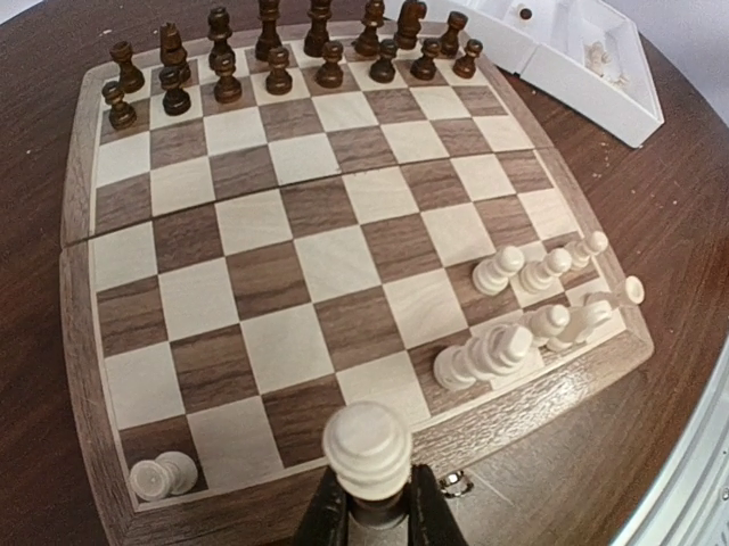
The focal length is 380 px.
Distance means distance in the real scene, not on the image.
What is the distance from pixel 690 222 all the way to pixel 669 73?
0.345m

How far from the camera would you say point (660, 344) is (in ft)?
0.701

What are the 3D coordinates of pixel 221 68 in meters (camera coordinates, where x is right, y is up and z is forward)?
(-0.080, 0.111, 0.166)

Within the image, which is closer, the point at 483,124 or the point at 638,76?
the point at 483,124

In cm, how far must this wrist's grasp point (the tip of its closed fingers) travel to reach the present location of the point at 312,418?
5.2

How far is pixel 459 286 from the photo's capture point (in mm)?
170

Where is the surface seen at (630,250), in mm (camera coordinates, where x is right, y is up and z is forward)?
(186, 24, 238)

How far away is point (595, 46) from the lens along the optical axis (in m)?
0.334

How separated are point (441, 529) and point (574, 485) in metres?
0.154

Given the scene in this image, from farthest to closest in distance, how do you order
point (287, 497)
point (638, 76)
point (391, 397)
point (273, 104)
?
point (638, 76), point (273, 104), point (391, 397), point (287, 497)

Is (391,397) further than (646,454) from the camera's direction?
No

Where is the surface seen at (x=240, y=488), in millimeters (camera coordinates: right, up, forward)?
(-50, -76, 123)

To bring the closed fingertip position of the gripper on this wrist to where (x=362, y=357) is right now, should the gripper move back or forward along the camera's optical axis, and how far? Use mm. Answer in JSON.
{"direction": "forward", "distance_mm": 58}

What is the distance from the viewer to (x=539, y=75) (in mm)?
275

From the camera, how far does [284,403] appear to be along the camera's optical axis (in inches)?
5.44

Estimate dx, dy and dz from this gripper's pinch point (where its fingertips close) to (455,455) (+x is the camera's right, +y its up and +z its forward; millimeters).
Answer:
(31, -17, 50)

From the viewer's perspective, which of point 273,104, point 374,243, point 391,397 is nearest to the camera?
point 391,397

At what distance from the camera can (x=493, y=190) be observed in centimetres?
19.5

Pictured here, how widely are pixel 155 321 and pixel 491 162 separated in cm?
18.8

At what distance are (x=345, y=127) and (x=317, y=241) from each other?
0.071 m

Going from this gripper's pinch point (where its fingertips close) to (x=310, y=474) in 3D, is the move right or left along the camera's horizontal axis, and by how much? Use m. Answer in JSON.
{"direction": "left", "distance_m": 0.025}

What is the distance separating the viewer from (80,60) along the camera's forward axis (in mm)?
214

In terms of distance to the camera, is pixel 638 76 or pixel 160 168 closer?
pixel 160 168

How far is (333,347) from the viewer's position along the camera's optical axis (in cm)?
15.0

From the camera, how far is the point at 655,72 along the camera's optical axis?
39.5 cm

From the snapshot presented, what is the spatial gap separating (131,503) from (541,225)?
0.233 meters

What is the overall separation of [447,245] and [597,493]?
0.164 meters
